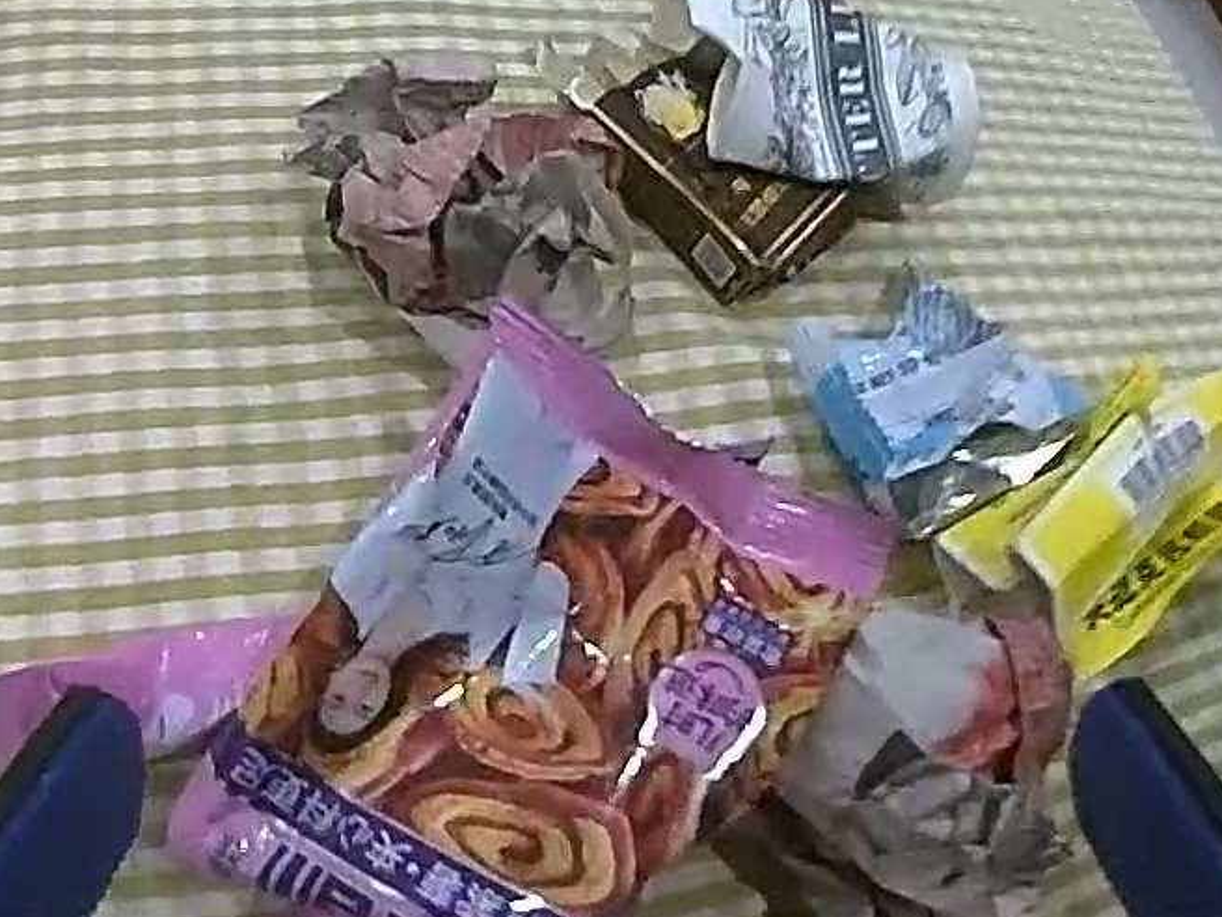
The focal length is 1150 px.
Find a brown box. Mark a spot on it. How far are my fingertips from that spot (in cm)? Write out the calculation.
Where the fingertips would meet: at (610, 669), depth ≈ 13.1 cm
Brown box: at (736, 230), depth ≈ 29.1 cm
Forward = object depth - fingertip depth = 29.1 - 13.1 = 16.0 cm
Right of the fingertips ≈ 3.2 cm
Down from the fingertips ≈ -7.1 cm
Total distance = √(forward² + right² + down²) = √(16.0² + 3.2² + (-7.1)²) = 17.8 cm
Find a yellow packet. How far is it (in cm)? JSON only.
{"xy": [1172, 558], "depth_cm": 26.9}
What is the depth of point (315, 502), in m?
0.243
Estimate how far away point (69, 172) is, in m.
0.267
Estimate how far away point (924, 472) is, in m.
0.257
